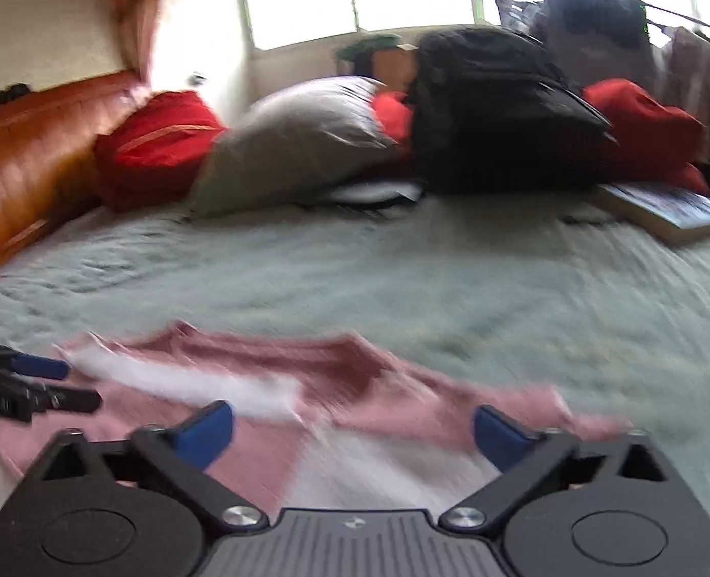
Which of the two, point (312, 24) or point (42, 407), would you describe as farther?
point (312, 24)

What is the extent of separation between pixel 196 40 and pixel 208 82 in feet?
1.00

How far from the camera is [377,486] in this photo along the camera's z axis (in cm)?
16.6

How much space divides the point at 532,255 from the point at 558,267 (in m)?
0.04

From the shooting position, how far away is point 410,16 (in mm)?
1980

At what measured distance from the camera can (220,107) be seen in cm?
214.2

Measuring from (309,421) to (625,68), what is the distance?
76.21 inches

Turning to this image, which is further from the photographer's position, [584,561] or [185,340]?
[185,340]

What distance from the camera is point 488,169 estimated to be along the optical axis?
55.0 centimetres

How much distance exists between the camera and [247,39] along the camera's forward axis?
2277 mm

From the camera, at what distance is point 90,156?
1181 millimetres

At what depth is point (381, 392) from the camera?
0.23m

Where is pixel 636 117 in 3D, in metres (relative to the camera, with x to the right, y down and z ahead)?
(0.596, -0.379, 0.581)

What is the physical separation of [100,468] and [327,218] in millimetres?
543

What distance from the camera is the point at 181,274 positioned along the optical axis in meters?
0.49

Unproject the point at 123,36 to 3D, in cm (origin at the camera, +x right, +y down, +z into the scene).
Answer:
(-107.2, -121.4, 123.3)

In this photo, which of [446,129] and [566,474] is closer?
[566,474]
